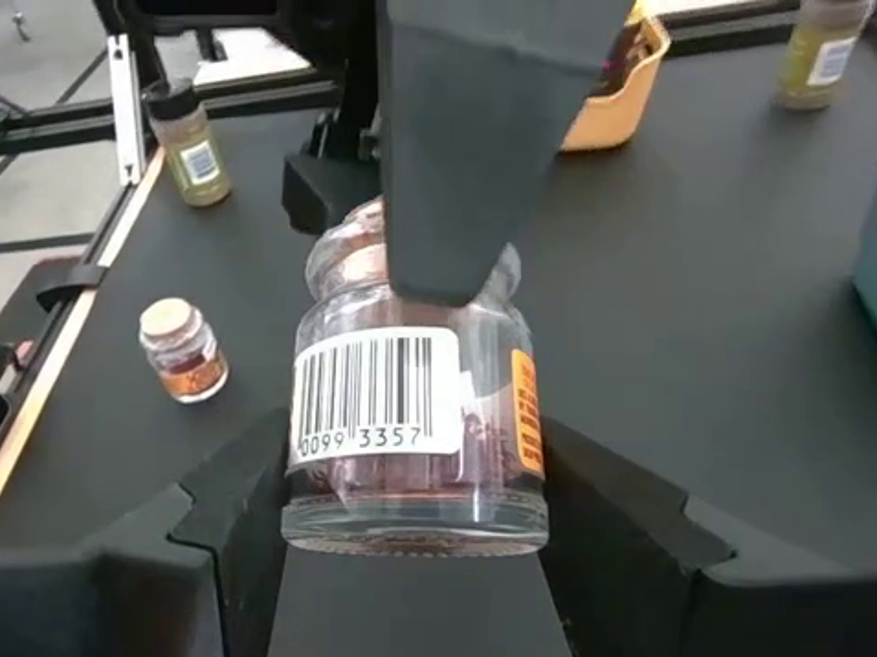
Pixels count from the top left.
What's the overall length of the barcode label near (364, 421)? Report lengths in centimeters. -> about 2.6 cm
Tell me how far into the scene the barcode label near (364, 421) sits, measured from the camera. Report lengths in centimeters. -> about 8.2 cm
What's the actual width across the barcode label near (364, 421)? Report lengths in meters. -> about 0.018 m
